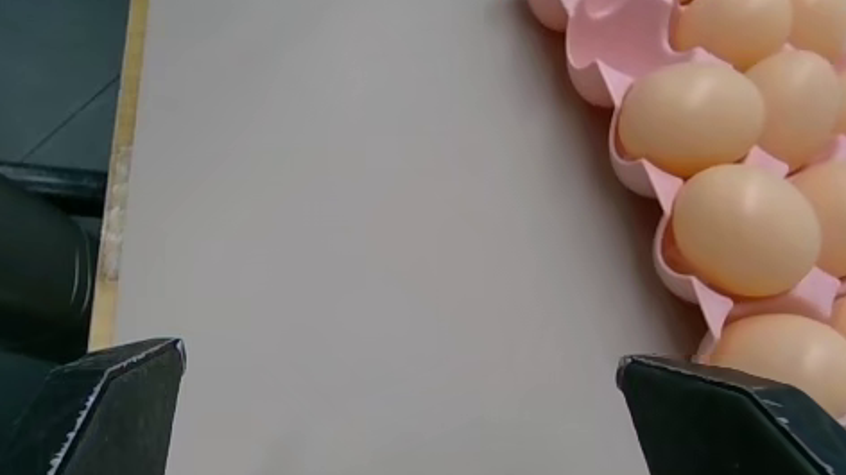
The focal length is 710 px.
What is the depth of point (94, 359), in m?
0.09
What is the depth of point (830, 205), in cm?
24.1
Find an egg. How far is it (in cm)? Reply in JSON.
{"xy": [746, 232], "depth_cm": 22.2}
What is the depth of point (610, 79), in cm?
25.4
